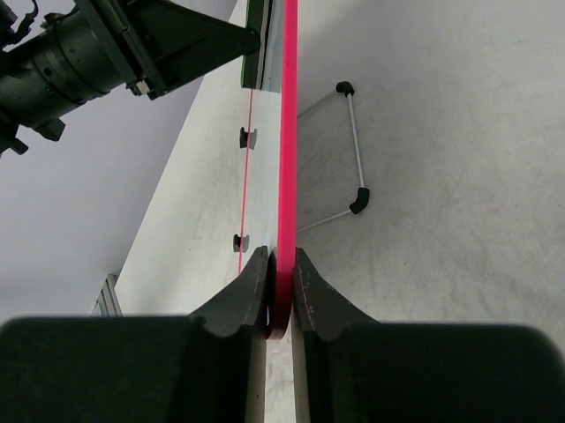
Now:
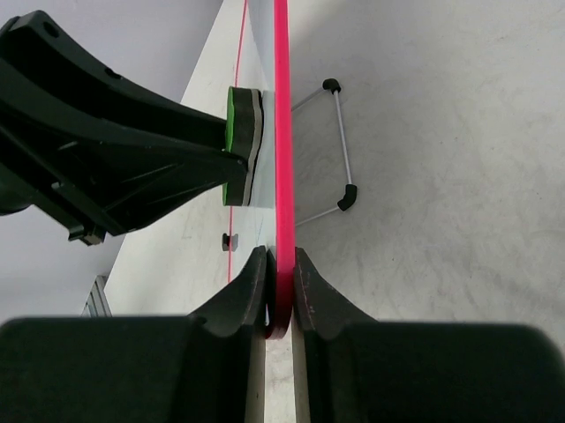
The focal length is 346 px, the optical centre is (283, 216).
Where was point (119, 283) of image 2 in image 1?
[130, 282]
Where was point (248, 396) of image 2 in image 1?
on the gripper
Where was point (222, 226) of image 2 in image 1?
[233, 227]
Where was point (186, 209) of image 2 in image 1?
[197, 209]
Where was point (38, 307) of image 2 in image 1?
[50, 304]
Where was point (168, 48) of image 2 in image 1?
hidden
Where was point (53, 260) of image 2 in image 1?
[65, 258]
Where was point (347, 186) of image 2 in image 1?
[359, 189]
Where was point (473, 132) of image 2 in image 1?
[489, 137]
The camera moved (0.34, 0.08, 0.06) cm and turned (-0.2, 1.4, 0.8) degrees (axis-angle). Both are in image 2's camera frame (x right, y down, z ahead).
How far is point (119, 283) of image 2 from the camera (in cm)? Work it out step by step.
In image 1: (130, 282)
Lens distortion: small
Without the rotation = (130, 282) rotated by (0.2, -1.4, -0.8) degrees = (121, 284)
Parallax in x = 121 - 119 = 2 px, too small to triangulate
Depth ≈ 70.2 cm
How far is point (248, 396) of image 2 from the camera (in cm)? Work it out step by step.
In image 1: it moves with the camera, so can't triangulate
Depth ≈ 6.1 cm
